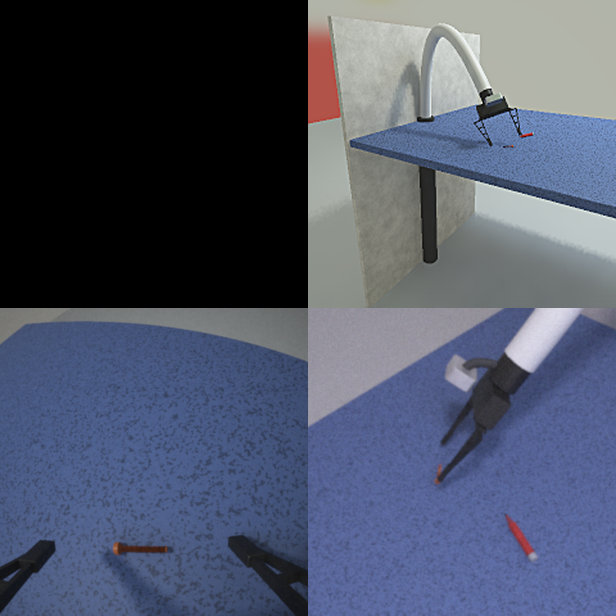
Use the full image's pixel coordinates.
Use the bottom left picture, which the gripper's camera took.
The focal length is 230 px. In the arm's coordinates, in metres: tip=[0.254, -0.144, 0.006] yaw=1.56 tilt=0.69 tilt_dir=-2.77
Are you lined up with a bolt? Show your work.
Bolt: at (137, 548)
Spot straight below the gripper: (153, 554)
Error right in the image: about -0.010 m
Error up in the image: about 0.004 m
Image right, in the arm's axes = (cos(yaw), sin(yaw)) = (cos(1.56), sin(1.56)) = (0.011, 1.000)
Image up, in the arm's axes = (-sin(yaw), cos(yaw)) = (-1.000, 0.011)
Move = error right * image right + error up * image up = -0.010 * (0.011, 1.000) + 0.004 * (-1.000, 0.011) = (-0.004, -0.010) m
New position = tip + move = (0.254, -0.144) + (-0.004, -0.010) = (0.250, -0.154) m
Distance to move = sqrt((-0.004)^2 + (-0.010)^2) = 0.011 m
Lined up (within 0.02 m)? 0.011 < 0.02, so yes
